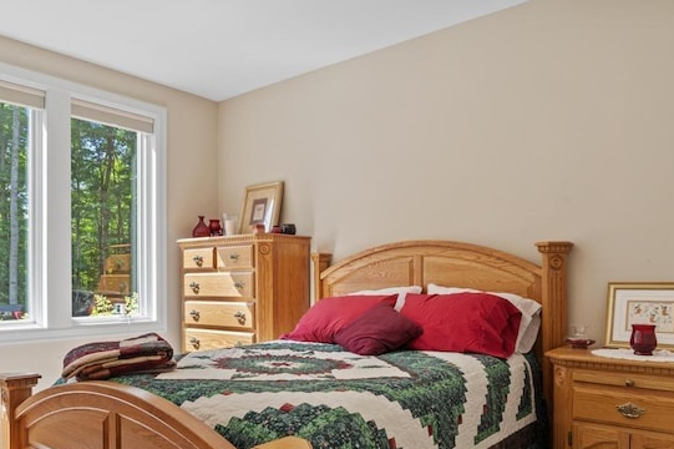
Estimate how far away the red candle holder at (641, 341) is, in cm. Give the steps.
Edges: (643, 323), (643, 355)
Actual size ~ 13.6 cm
Size in the image = 355 - 323 = 32 px
Focal length ~ 570 px
Distance from the camera = focal length * actual size / size in the image = 570 * 13.6 / 32 = 242.2 cm
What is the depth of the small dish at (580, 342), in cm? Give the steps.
Edges: (566, 342), (594, 343)
Actual size ~ 13.6 cm
Size in the image = sqrt((594 - 566)**2 + (343 - 342)**2) = 28 px
Distance from the camera = focal length * actual size / size in the image = 570 * 13.6 / 28 = 276.9 cm
